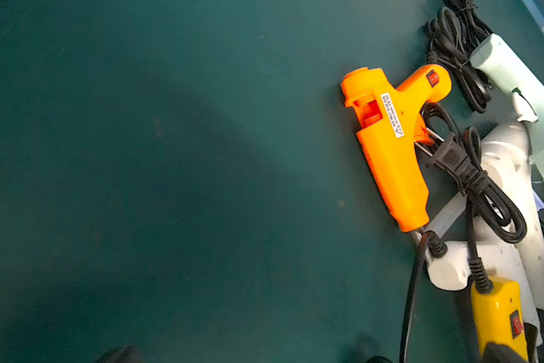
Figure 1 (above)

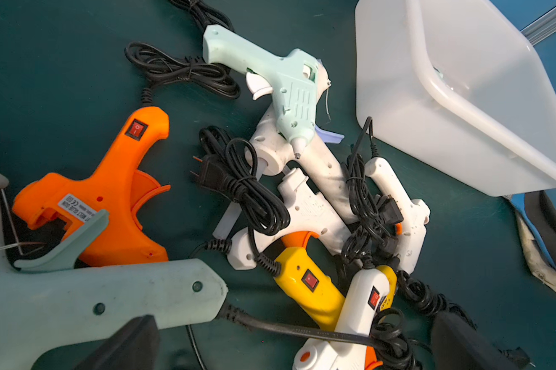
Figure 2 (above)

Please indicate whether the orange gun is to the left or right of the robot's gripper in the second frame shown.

left

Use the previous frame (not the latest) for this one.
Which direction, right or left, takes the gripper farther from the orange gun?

left

